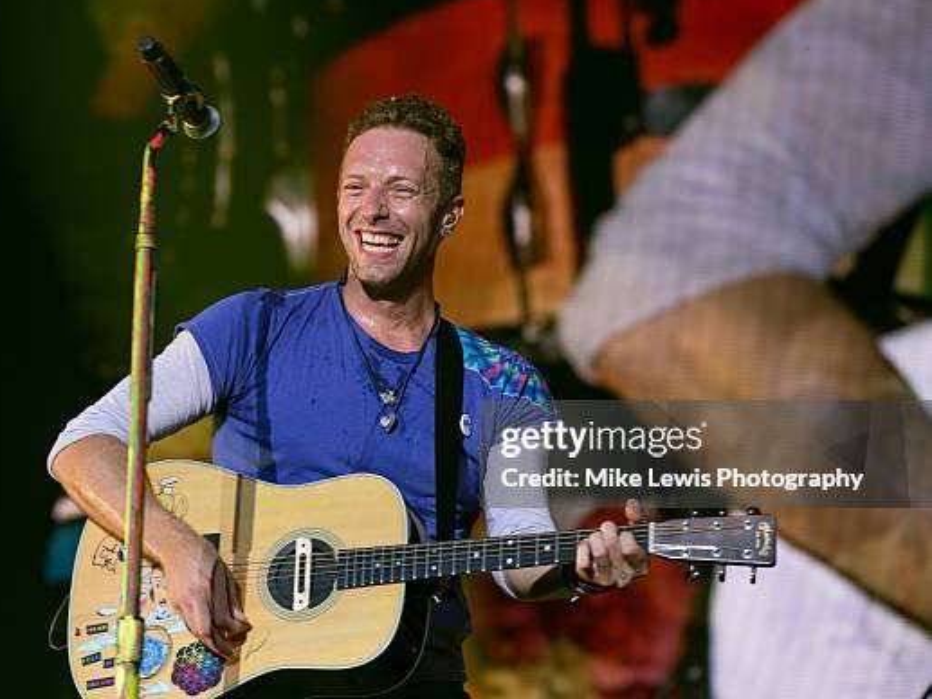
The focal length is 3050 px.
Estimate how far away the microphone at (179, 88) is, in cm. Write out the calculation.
Edge pixels: (138, 44), (214, 135)
Real size parallel to the image plane ≈ 22.5 cm
Size in pixels = √((214 - 138)² + (135 - 44)²) = 119 px
Distance from the camera = focal length × real size / size in pixels = 3050 × 22.5 / 119 = 576.7 cm
